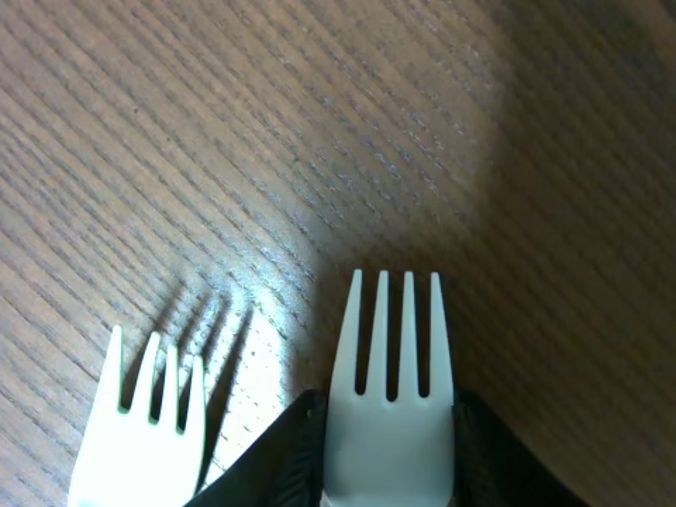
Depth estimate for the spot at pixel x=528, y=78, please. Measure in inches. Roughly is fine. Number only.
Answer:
3
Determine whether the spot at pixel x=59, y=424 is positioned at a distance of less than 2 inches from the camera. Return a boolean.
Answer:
false
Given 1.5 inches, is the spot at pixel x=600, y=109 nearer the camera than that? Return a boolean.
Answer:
false
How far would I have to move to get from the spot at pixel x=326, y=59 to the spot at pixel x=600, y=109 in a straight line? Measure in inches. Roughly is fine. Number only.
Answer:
2
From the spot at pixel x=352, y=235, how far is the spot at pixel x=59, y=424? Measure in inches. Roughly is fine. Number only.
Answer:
3
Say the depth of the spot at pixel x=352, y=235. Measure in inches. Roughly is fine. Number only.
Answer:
4
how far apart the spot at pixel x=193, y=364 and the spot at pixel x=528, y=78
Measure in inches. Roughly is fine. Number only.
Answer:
4
